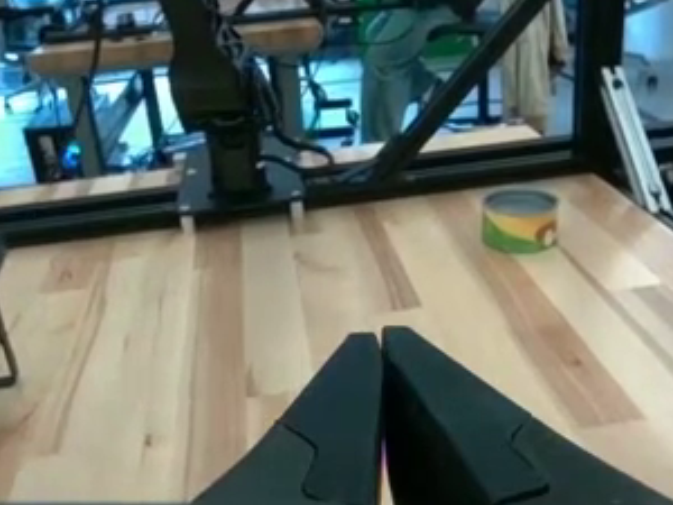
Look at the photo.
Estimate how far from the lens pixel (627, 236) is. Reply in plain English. The estimated depth of pixel (627, 236) from the camera is 62.3 centimeters.
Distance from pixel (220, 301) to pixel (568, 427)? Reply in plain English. Measured in 3D, the distance from pixel (568, 427) to pixel (220, 301) is 27.6 centimeters.
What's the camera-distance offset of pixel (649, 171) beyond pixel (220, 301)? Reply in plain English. Seen from the camera, pixel (649, 171) lies further off than pixel (220, 301) by about 11.1 centimeters.
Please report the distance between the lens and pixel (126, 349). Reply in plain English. The photo places pixel (126, 349) at a depth of 51.6 centimeters.
